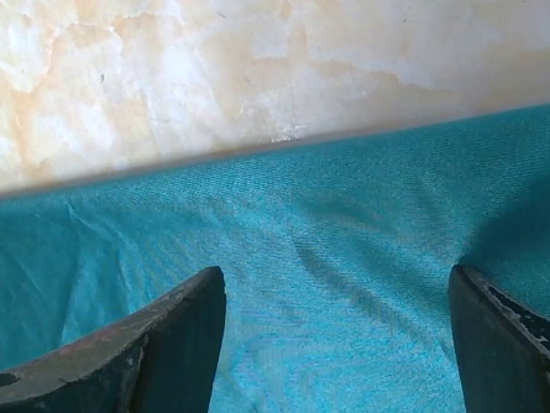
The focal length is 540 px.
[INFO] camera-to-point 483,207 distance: 134 mm
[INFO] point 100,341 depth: 97 mm
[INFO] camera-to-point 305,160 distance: 159 mm
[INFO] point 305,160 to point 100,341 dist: 82 mm
